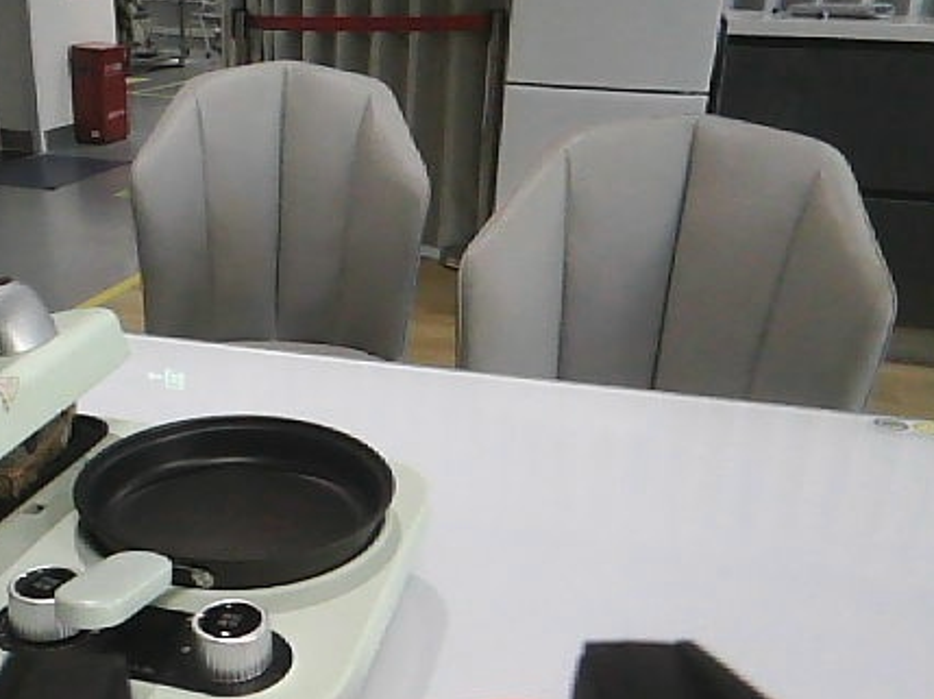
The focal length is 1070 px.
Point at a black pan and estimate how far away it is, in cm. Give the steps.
Pixel: (253, 501)
Edge pixels: (75, 503), (388, 503)
Size in pixels = 388 − 75 = 313 px
True size ≈ 15.6 cm
Depth = focal length × true size / size in pixels = 1070 × 15.6 / 313 = 53.3 cm
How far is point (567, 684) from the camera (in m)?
0.536
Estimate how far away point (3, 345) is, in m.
0.557
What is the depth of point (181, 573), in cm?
48.8
